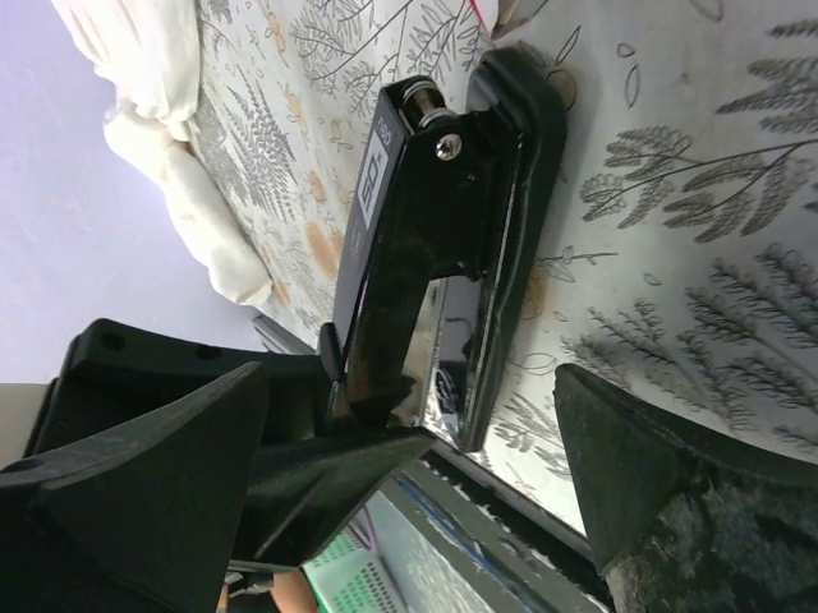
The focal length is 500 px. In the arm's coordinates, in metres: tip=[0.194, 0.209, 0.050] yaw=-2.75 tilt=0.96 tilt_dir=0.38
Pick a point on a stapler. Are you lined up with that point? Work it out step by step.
Stapler: at (422, 256)
Spot straight below the gripper: (467, 341)
Offset right in the picture ~ -0.006 m
Offset up in the picture ~ 0.039 m
Picture right, in the arm's axes = (cos(yaw), sin(yaw)) = (cos(-2.75), sin(-2.75)) = (-0.924, -0.382)
Picture up, in the arm's axes = (-sin(yaw), cos(yaw)) = (0.382, -0.924)
Move = offset right * picture right + offset up * picture up = -0.006 * (-0.924, -0.382) + 0.039 * (0.382, -0.924) = (0.020, -0.034) m
Target = tip + move = (0.194, 0.209) + (0.020, -0.034) = (0.214, 0.175) m
Distance to move = sqrt(0.020**2 + (-0.034)**2) = 0.039 m
Lined up (within 0.02 m)? 0.039 >= 0.02, so no
